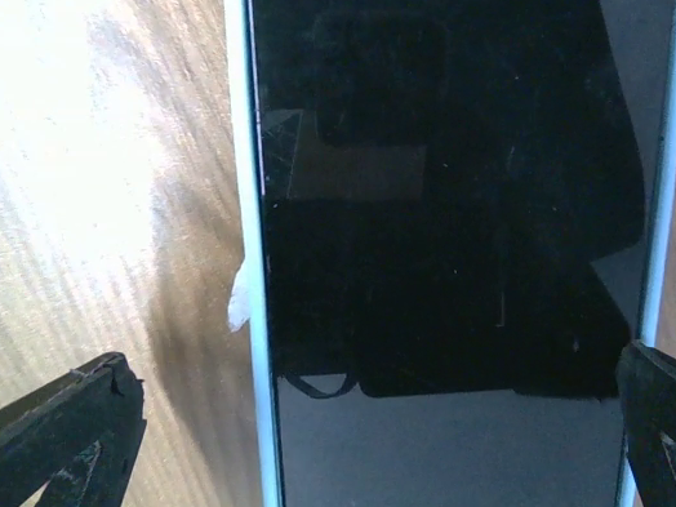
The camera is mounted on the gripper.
To reach the phone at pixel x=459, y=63, the hand has to go right.
The forward distance from the fingertips along the approach axis to the phone is 12 millimeters.
